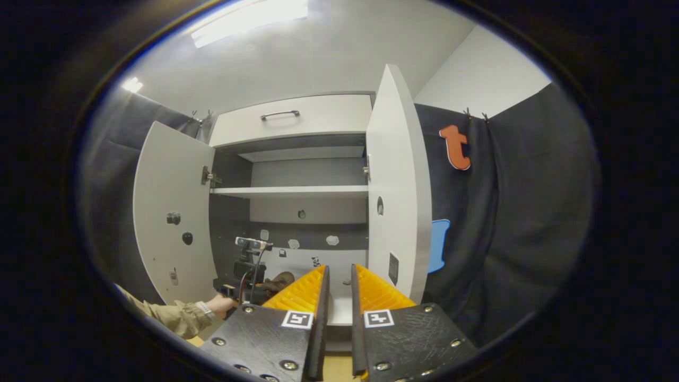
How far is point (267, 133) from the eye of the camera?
0.389 metres

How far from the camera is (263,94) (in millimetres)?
1408

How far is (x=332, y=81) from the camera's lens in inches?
54.36

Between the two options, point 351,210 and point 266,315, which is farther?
point 351,210

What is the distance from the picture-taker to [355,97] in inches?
15.75

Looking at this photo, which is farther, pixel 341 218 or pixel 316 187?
pixel 341 218

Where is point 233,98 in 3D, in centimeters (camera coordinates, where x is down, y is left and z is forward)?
(-121.4, 118.7, 131.6)

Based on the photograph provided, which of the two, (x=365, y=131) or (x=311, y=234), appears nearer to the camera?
(x=365, y=131)

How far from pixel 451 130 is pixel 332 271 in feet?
3.090

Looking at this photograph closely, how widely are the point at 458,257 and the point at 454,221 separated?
8.68 inches

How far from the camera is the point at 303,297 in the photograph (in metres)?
0.088

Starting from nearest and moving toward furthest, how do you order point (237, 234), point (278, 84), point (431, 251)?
point (237, 234)
point (431, 251)
point (278, 84)

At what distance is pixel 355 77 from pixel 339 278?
1902mm

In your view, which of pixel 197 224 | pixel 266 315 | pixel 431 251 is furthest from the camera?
pixel 431 251

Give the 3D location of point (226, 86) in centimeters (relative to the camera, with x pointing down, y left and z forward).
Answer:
(-125.1, 115.6, 108.2)

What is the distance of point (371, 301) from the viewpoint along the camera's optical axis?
8.3 centimetres

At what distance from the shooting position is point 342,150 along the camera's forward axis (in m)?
0.526

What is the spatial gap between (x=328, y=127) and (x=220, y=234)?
50.2 cm

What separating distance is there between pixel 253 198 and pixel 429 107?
3.356 ft

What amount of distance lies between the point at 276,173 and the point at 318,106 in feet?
1.195

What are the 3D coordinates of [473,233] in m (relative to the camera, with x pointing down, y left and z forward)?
(0.216, -0.661, 0.629)

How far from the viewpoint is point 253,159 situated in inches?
23.89

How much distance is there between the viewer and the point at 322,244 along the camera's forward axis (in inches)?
25.30
